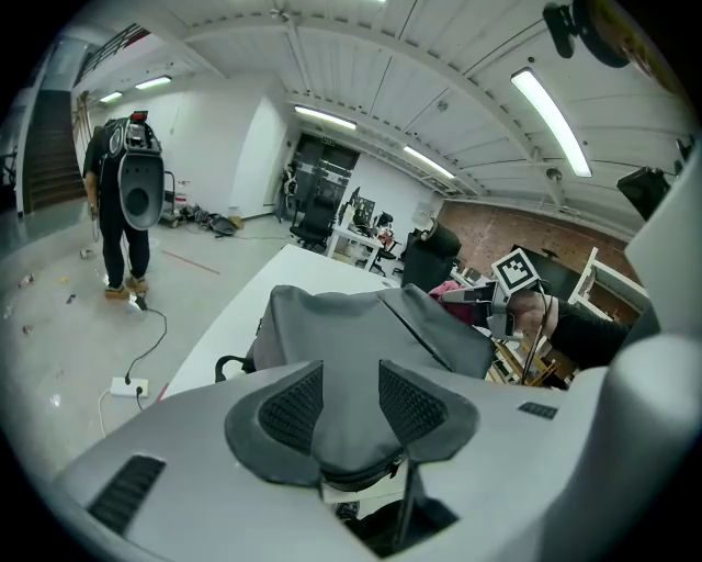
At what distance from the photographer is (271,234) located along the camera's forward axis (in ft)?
10.014

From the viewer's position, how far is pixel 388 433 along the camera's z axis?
0.127 m

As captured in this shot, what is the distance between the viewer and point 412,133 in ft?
8.268

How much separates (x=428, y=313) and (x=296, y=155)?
571.0cm

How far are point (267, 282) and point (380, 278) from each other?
1.844 feet

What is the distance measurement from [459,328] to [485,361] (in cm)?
8.5

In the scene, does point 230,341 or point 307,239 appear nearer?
point 230,341

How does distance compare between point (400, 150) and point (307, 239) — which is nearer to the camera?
point (307, 239)

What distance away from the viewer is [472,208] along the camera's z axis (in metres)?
3.578

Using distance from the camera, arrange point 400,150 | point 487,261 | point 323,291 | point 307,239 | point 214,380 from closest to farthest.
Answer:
point 214,380 < point 323,291 < point 307,239 < point 487,261 < point 400,150

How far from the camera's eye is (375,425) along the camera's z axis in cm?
12.8

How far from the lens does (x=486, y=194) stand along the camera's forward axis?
316.4 centimetres

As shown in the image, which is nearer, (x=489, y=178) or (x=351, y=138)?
(x=489, y=178)

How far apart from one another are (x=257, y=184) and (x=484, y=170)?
476.9 cm

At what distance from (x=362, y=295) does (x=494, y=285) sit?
0.267m

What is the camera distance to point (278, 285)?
10.49 inches

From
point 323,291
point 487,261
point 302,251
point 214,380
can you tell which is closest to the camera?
point 214,380

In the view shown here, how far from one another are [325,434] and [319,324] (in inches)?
6.08

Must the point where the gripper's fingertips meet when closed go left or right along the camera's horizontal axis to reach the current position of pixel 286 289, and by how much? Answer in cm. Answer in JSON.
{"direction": "left", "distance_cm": 12.0}

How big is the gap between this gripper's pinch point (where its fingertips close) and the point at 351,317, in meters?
0.195

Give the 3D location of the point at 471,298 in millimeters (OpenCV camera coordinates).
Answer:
(238, 35, 291)

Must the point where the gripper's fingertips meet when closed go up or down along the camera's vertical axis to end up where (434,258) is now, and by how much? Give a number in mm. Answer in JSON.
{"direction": "up", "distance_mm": 187}

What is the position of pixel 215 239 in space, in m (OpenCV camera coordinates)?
(-2.017, -0.601, 2.007)

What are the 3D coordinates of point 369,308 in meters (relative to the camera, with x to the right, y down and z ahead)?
(0.035, 0.060, 0.342)

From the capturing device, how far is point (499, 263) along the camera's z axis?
0.247 metres

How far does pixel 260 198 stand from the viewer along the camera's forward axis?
11.309 ft

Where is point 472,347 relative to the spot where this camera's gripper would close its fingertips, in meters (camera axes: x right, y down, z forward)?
(0.218, 0.073, 0.151)
